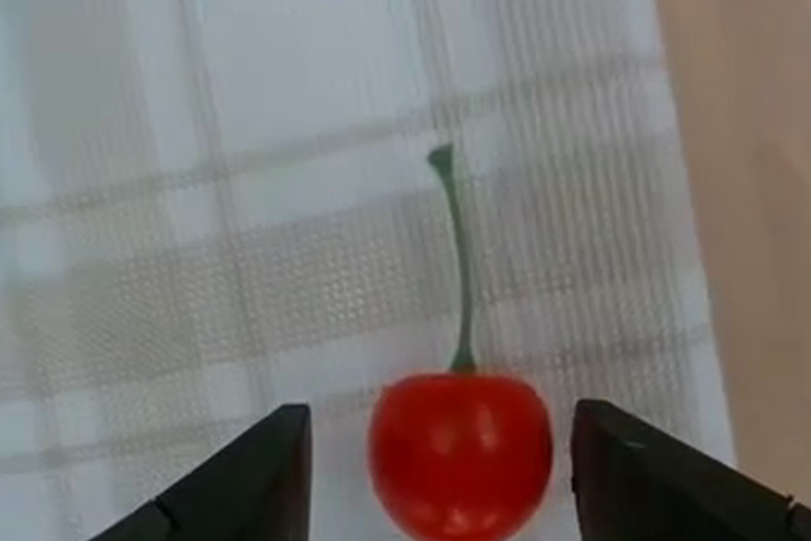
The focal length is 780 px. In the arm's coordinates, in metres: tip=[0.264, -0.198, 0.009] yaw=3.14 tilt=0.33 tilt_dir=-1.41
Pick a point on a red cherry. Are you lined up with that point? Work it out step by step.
Red cherry: pixel (462, 456)
Going straight down, the gripper lands at: (422, 435)
Offset right in the image ~ 0.005 m
Offset up in the image ~ -0.001 m
Image right, in the arm's axes = (cos(yaw), sin(yaw)) = (cos(3.14), sin(3.14)) = (-1.000, 0.002)
Image up, in the arm's axes = (-sin(yaw), cos(yaw)) = (-0.002, -1.000)
Move = offset right * image right + offset up * image up = 0.005 * (-1.000, 0.002) + (-0.001) * (-0.002, -1.000) = (-0.005, 0.001) m
Target = tip + move = (0.264, -0.198) + (-0.005, 0.001) = (0.259, -0.197) m
Length of the move = sqrt((-0.005)**2 + 0.001**2) = 0.005 m
Lined up (within 0.02 m)? 0.005 < 0.02, so yes
